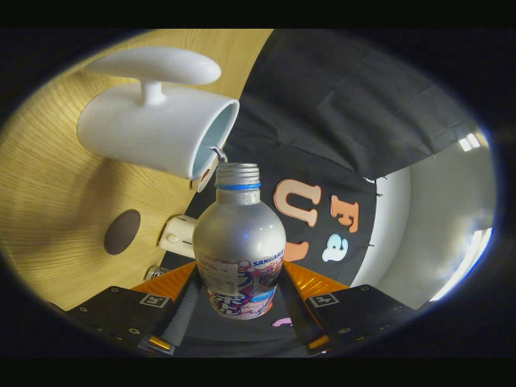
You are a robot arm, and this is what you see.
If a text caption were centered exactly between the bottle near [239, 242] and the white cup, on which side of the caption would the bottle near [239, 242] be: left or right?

right

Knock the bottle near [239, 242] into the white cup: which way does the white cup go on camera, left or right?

left

